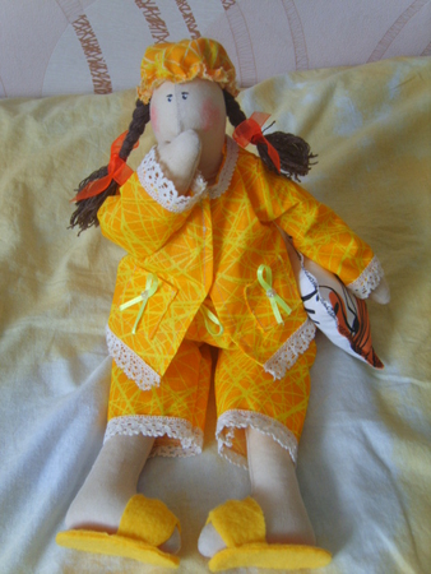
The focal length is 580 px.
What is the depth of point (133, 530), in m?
0.452
